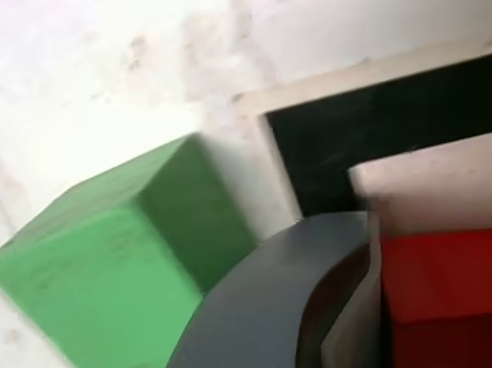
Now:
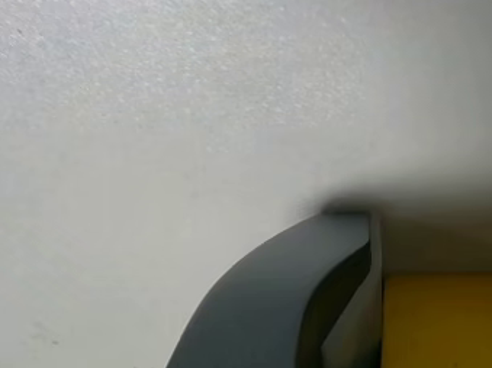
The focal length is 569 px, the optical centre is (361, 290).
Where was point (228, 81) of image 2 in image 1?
out of view
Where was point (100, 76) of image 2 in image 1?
out of view
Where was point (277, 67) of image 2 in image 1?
out of view
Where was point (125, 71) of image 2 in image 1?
out of view
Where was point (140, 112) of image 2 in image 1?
out of view
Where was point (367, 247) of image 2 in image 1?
on the gripper
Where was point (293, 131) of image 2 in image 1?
out of view
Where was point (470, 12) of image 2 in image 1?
out of view
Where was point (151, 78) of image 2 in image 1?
out of view
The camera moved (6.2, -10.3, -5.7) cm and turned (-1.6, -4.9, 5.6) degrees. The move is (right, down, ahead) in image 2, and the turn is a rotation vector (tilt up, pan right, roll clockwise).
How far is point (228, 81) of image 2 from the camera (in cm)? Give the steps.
Same point in image 1: out of view, so can't triangulate
Depth ~ 11.5 cm
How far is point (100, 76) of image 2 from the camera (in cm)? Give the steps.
Same point in image 1: out of view, so can't triangulate
Depth ~ 11.5 cm
